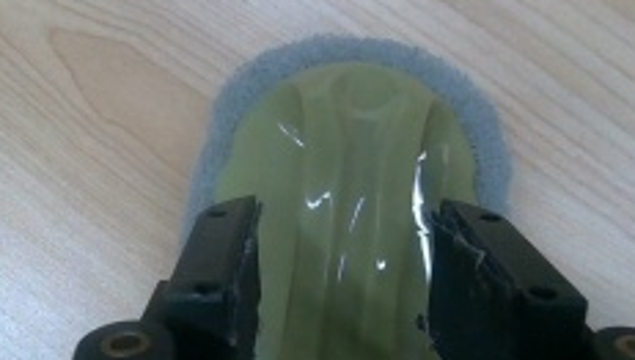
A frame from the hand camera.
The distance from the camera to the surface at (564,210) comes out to 0.170 metres.
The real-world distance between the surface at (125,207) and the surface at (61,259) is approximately 0.023 metres.
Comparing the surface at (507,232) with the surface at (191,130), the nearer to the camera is the surface at (507,232).
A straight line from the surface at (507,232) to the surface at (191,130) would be 0.106 metres long.
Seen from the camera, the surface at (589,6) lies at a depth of 0.185 metres.
